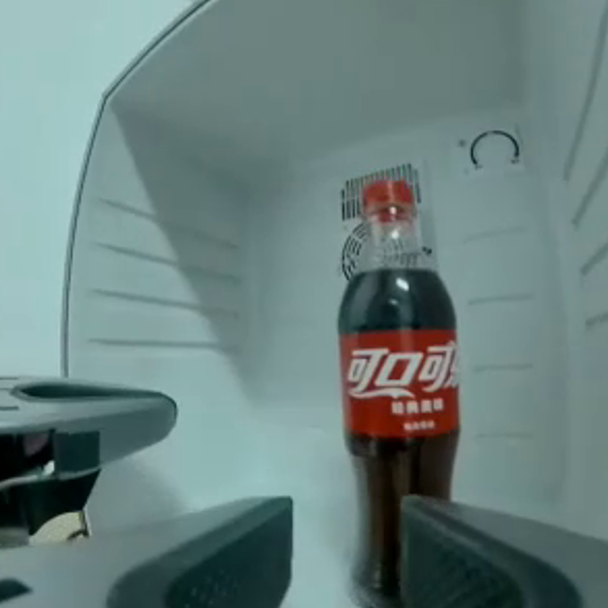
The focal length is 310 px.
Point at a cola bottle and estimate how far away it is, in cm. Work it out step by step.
Location: (397, 312)
Endpoints: (345, 403), (457, 400)
Size in the image = sqrt((457 - 345)^2 + (403 - 400)^2) = 112 px
True size ≈ 5.5 cm
Distance = focal length * true size / size in the image = 310 * 5.5 / 112 = 15.2 cm
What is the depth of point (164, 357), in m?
0.283
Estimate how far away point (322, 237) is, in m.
0.336
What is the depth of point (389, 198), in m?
0.158
